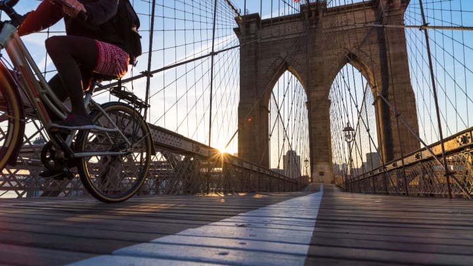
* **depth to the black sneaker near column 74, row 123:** 1.7 m.
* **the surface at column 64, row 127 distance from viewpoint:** 1.7 m.
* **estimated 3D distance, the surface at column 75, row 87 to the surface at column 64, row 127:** 0.2 m.
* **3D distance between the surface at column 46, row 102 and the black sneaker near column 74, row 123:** 0.2 m.
